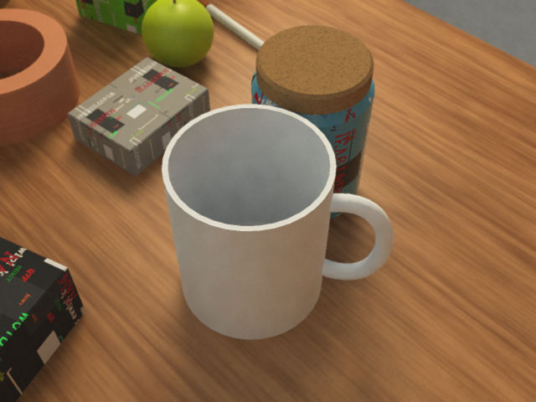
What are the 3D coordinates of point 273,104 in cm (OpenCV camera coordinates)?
(0.3, -5.6, 37.6)

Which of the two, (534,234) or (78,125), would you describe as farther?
(78,125)

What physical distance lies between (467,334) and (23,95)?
0.345 m

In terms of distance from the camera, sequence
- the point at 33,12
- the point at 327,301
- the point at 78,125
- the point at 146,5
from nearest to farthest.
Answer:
the point at 327,301
the point at 78,125
the point at 33,12
the point at 146,5

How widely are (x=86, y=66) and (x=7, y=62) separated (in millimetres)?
65

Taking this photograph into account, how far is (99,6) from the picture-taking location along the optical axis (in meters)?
0.580

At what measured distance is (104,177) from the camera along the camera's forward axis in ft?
1.547

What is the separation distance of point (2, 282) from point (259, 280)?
14.2 centimetres

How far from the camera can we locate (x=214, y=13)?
1.945 ft

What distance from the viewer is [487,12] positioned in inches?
70.52

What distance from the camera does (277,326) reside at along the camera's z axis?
0.381m

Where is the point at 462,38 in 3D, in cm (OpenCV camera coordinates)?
(17.5, -14.7, 58.3)

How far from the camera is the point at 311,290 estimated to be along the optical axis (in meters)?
0.379

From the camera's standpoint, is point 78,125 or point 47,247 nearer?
point 47,247

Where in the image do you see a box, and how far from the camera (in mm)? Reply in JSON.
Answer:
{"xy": [138, 115], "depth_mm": 475}

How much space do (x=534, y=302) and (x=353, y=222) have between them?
12.6 centimetres

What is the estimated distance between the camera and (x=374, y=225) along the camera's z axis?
0.343 metres

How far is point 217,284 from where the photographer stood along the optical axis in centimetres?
34.7
